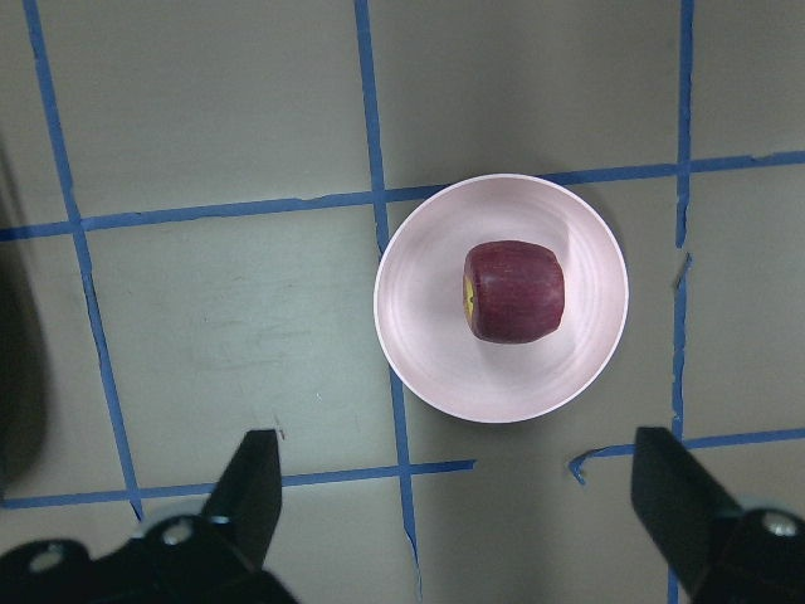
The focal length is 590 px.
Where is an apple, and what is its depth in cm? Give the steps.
Location: (513, 293)
Edges: (514, 240), (514, 344)
Span in the image = 344 - 240 = 104 px
Real span: about 7.3 cm
Distance from the camera = focal length * real span / span in the image = 590 * 7.3 / 104 = 41.4 cm
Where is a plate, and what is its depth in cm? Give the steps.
Location: (423, 341)
Edges: (374, 298), (628, 298)
Span in the image = 628 - 374 = 254 px
Real span: about 19.7 cm
Distance from the camera = focal length * real span / span in the image = 590 * 19.7 / 254 = 45.8 cm
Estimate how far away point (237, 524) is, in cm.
11.2
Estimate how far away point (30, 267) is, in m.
0.470
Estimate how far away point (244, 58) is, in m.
0.438
